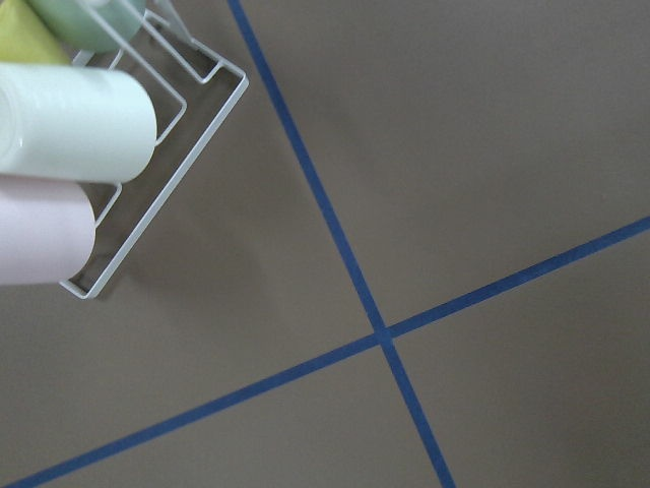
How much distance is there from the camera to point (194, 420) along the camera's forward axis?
36.9 centimetres

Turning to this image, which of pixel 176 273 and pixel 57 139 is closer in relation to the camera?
pixel 57 139

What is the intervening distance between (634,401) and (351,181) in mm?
273

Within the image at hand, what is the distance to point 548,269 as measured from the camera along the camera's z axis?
0.367 meters

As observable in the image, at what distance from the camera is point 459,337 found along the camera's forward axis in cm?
36.6

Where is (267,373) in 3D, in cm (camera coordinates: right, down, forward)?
(-4.5, 9.9, 36.9)

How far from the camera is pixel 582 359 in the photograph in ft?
1.183

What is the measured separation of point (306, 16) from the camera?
39.0 centimetres

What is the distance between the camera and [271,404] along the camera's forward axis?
14.46 inches

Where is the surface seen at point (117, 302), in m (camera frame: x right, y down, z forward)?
(-0.167, 0.045, 0.378)

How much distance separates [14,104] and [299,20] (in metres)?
0.236

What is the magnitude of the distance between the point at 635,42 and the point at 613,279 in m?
0.192

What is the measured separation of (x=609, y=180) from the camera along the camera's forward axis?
37.0 cm

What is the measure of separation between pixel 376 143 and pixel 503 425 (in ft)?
0.784

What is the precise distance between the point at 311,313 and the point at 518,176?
0.644 feet

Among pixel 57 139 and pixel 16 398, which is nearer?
pixel 57 139

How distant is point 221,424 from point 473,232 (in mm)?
247

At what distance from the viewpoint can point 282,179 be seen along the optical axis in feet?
1.250

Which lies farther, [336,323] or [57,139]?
[336,323]

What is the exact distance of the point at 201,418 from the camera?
1.209 ft

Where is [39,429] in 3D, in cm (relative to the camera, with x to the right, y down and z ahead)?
(-22.7, 14.5, 37.3)
